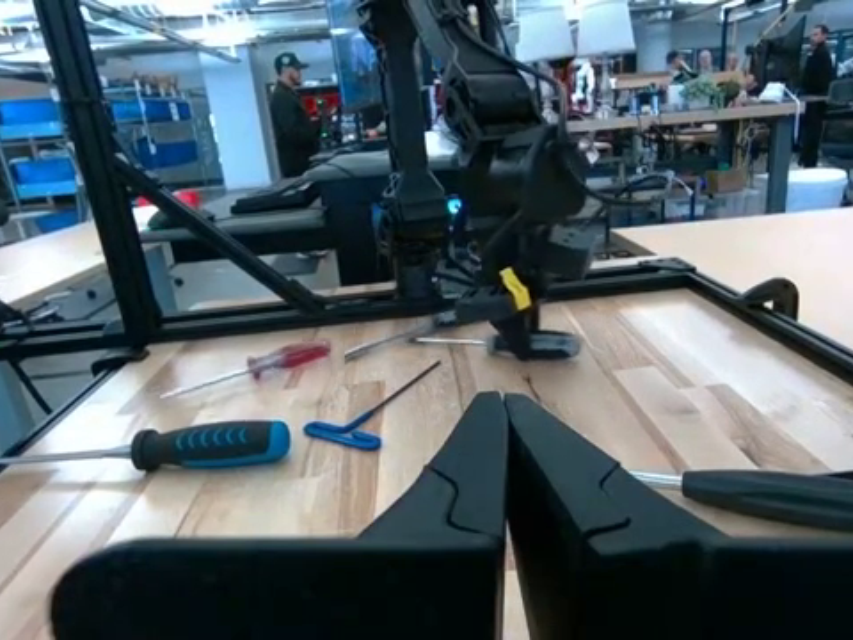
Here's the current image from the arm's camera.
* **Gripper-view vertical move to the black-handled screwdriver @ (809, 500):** down
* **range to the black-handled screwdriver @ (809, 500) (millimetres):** 323
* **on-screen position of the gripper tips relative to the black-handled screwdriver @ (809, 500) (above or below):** above
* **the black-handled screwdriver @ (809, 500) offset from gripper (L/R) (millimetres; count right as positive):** 191
